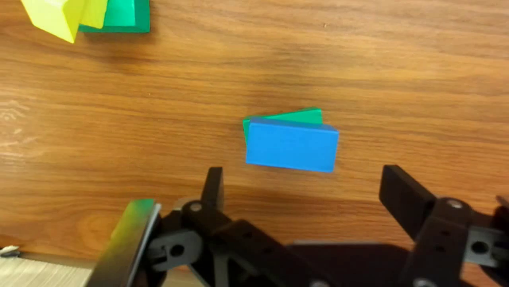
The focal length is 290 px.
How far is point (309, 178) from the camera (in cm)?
25.9
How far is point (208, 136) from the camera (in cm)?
25.8
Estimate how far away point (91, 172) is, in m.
0.273
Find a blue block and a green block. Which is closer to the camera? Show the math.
Blue block: pixel (292, 145), depth ~ 20.4 cm
Green block: pixel (308, 116), depth ~ 23.3 cm
Comparison: 20.4 < 23.3
Closer to the camera: blue block
